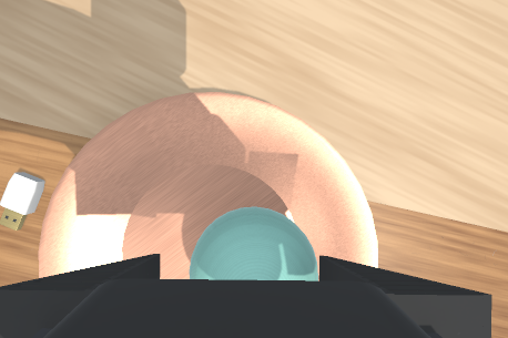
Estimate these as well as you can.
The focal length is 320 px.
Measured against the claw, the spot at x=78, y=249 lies left.
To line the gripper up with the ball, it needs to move 0.6cm right.
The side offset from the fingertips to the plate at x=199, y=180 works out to 2.6cm left.
